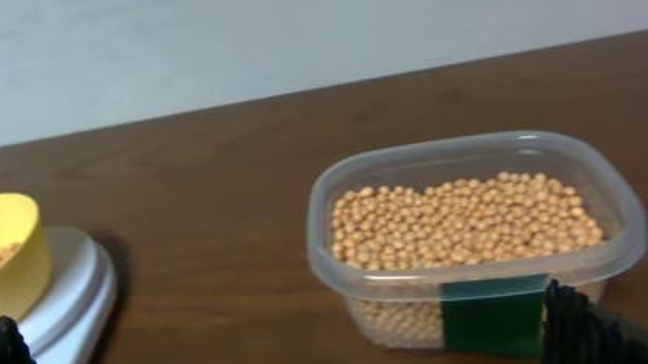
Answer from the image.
- closest to lens, pixel [392, 133] or pixel [539, 260]: pixel [539, 260]
- depth of pixel [263, 146] (inches): 20.6
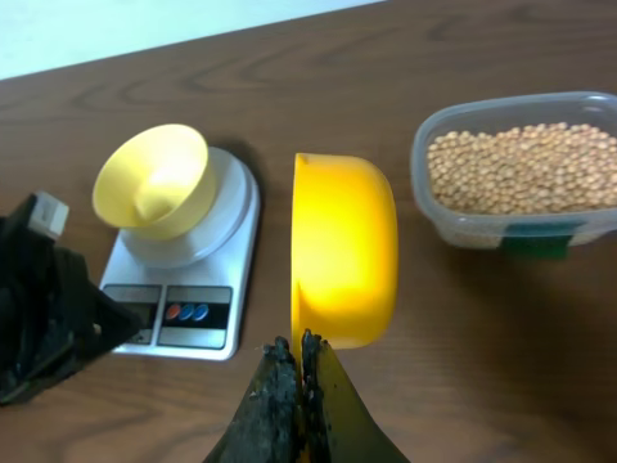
- closest to lens, pixel [590, 226] or pixel [390, 157]: pixel [590, 226]
- depth of pixel [586, 154] (inches): 12.9
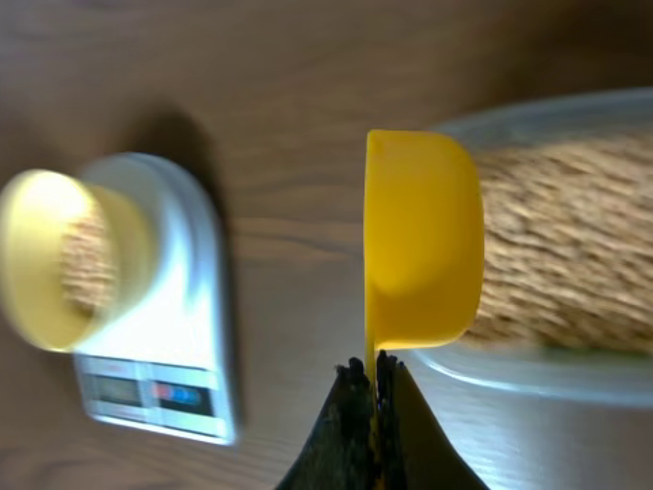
- closest to lens, pixel [148, 448] or pixel [275, 89]: pixel [275, 89]
- depth of pixel [640, 259] (inches): 6.8
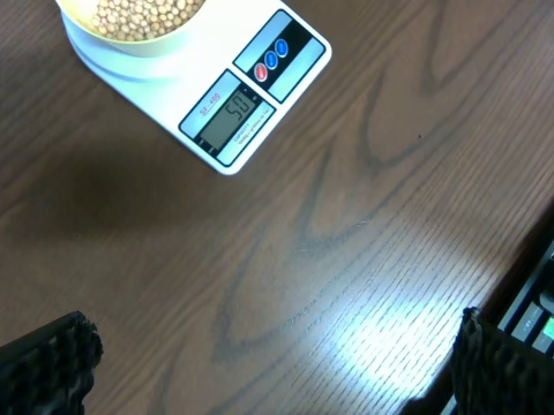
- depth of pixel [136, 325] (inches): 12.5
